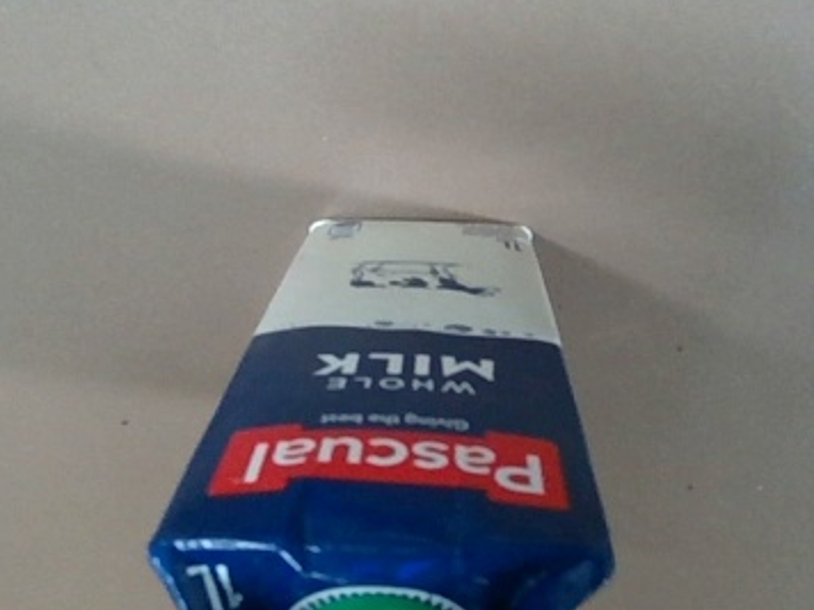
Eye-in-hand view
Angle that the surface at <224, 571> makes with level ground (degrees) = 8
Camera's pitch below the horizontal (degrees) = 70
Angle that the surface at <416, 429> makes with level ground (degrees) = 90
